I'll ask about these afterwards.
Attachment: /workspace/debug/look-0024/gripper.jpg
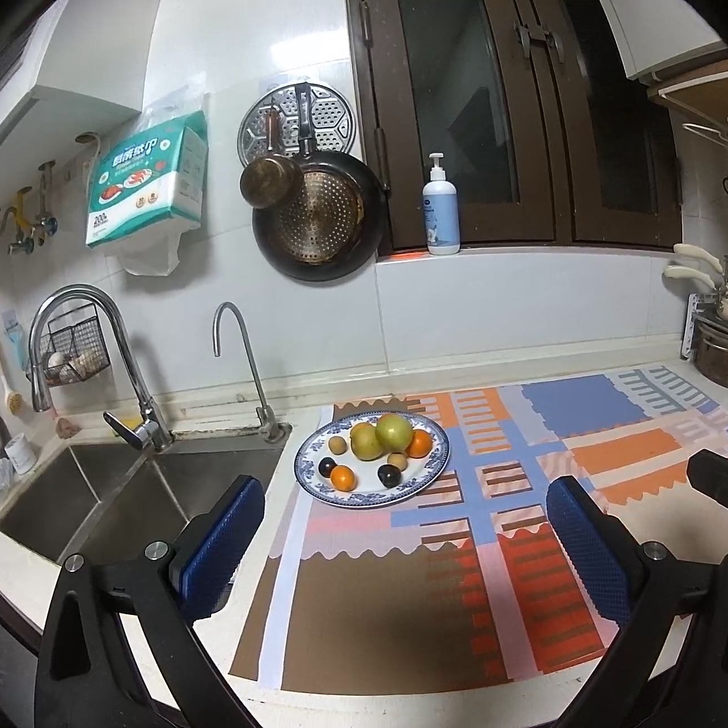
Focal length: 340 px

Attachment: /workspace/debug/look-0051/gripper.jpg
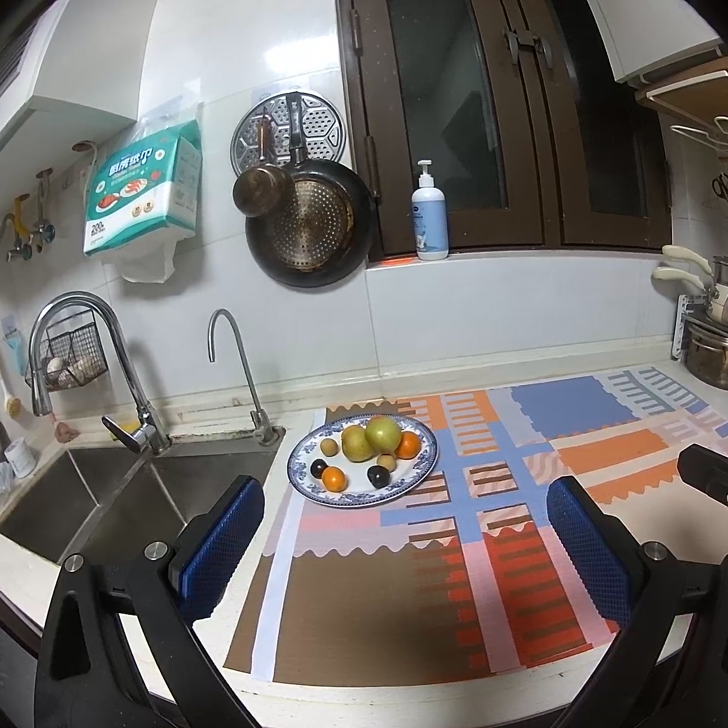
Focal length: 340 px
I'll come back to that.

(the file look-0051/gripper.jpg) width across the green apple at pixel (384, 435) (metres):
0.048
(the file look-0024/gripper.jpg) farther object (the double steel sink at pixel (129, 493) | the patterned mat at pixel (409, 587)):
double steel sink
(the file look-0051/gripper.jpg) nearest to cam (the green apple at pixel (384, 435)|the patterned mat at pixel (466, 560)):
patterned mat
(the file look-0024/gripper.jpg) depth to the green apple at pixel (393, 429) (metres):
0.428
